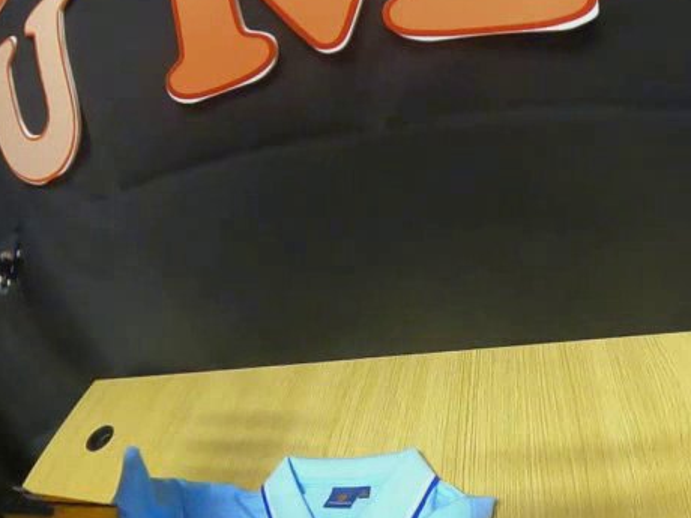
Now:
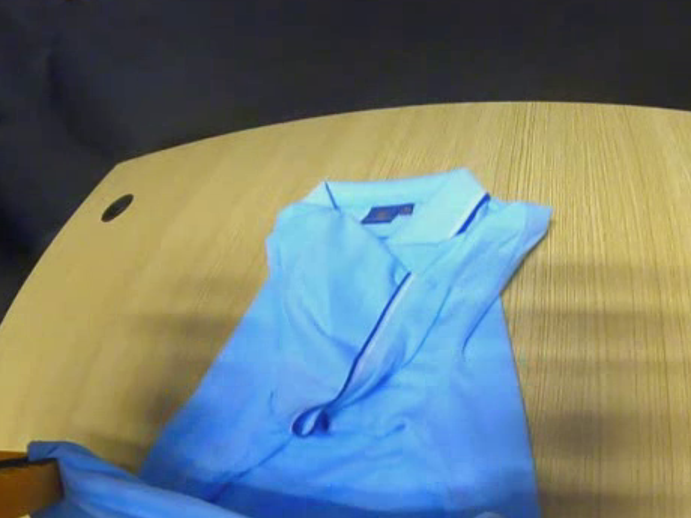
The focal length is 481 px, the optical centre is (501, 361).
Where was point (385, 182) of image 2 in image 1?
[343, 459]
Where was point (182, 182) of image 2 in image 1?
[160, 421]
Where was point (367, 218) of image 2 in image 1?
[329, 501]
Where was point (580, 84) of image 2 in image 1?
[518, 328]
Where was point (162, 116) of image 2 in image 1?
[134, 346]
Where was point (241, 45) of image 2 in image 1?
[196, 294]
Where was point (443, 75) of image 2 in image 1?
[388, 329]
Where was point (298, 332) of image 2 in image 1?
out of view
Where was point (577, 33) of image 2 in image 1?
[506, 283]
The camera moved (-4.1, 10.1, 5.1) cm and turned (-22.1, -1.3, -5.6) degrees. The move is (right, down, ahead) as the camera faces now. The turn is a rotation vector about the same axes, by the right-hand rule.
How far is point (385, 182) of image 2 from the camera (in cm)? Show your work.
Same point in image 1: (343, 459)
Lens distortion: too large to triangulate
Depth by eye ~ 40.6 cm
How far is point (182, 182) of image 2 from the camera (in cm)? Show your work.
Same point in image 1: (160, 421)
Lens distortion: too large to triangulate
Depth by eye ~ 46.8 cm
